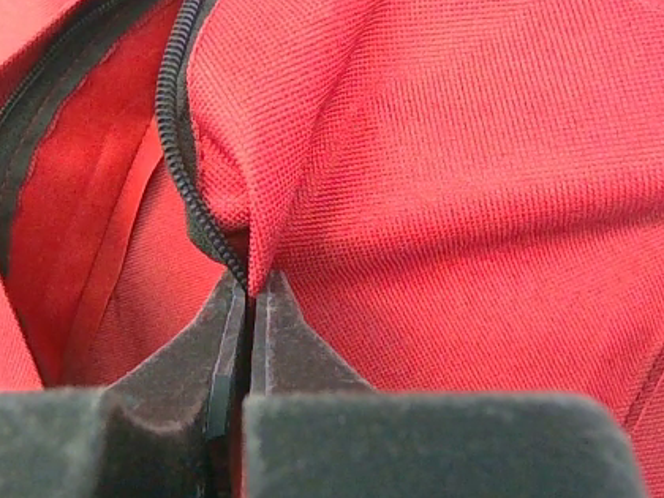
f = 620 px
| line length the spot at pixel [544, 78] to the spot at pixel [271, 51] (mm) | 72 |
| camera range to the spot at pixel [544, 78] (mm) | 161 |
| distance from camera to the spot at pixel [441, 307] (mm) | 165 |
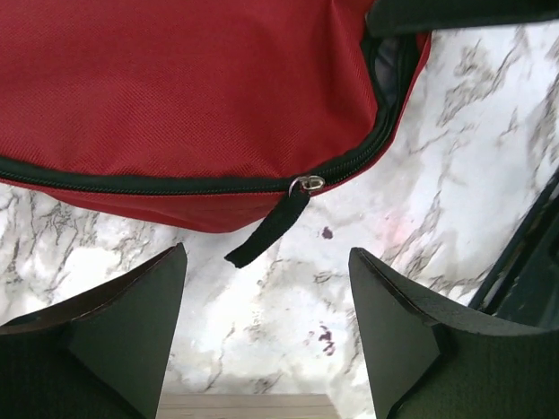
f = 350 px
| line length the spot at pixel [332, 309] to the spot at pixel [18, 193] (mm) | 223 |
| camera range to the spot at pixel [332, 309] (mm) | 265 |
| distance from camera to the spot at pixel [379, 248] (mm) | 269 |
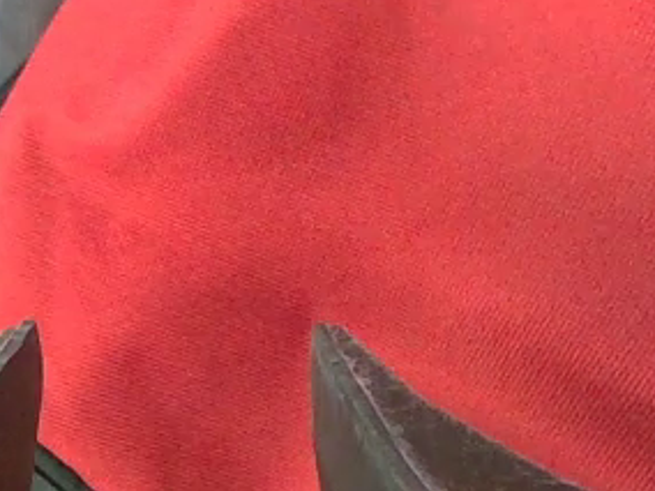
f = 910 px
| line length the spot at pixel [432, 176] to the spot at pixel [229, 321] (mm) | 60 |
| camera range to the spot at pixel [229, 321] (mm) | 223 |
| distance from camera to the spot at pixel [38, 390] (mm) | 139 |
